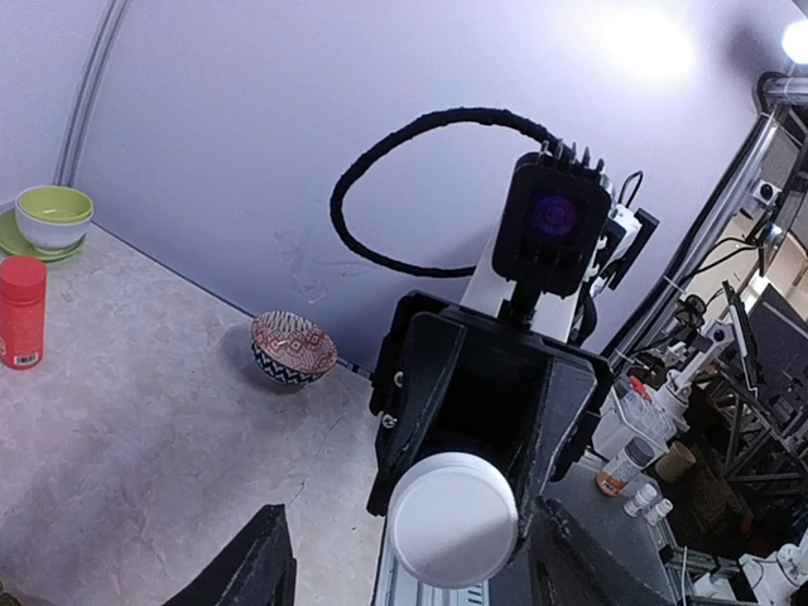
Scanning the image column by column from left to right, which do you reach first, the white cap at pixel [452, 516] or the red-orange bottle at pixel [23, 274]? the red-orange bottle
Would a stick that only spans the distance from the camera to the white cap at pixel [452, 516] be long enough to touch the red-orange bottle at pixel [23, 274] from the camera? no
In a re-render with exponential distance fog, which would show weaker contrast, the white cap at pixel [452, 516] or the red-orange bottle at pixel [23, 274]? the red-orange bottle
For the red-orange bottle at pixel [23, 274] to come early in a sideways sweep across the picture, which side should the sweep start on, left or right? left
